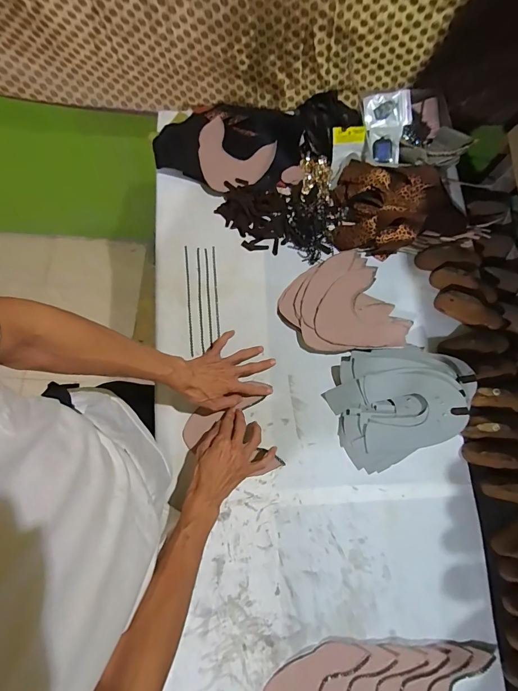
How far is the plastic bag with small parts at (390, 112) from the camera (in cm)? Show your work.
Opposite edges: (362, 109), (411, 109)
True size ~ 10.7 cm
Size in the image = 411 - 362 = 49 px
Focal length ~ 350 px
Distance from the camera = focal length * true size / size in the image = 350 * 10.7 / 49 = 76.4 cm
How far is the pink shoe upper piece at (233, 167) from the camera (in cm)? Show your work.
Opposite edges: (199, 134), (269, 167)
True size ~ 16.6 cm
Size in the image = sqrt((269 - 199)**2 + (167 - 134)**2) = 77 px
Distance from the camera = focal length * true size / size in the image = 350 * 16.6 / 77 = 75.5 cm
